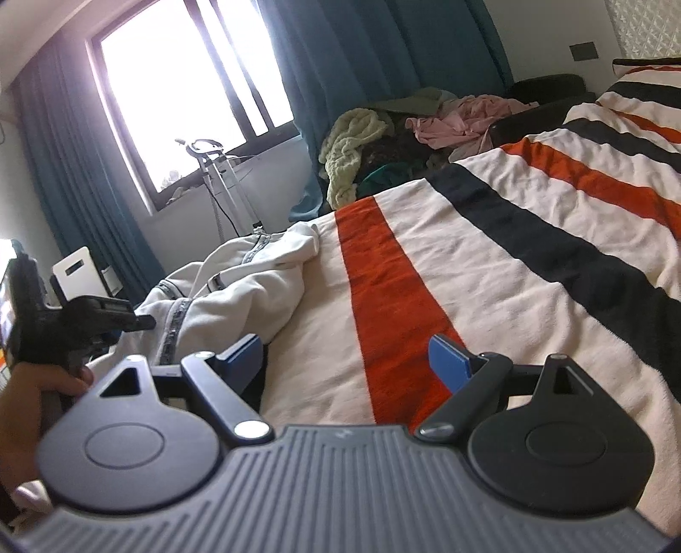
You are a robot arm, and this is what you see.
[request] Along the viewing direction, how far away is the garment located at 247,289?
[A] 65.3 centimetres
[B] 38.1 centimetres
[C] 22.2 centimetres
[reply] B
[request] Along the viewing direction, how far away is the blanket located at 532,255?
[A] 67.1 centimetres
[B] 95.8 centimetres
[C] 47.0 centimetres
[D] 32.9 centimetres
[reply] D
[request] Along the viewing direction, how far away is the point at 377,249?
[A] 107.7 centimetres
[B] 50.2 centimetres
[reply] B
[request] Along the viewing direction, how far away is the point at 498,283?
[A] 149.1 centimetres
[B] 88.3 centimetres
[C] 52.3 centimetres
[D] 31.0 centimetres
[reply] D
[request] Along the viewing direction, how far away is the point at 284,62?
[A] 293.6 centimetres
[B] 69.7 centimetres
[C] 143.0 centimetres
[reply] C
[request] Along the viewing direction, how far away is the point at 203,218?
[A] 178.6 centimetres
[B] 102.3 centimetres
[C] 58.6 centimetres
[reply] A
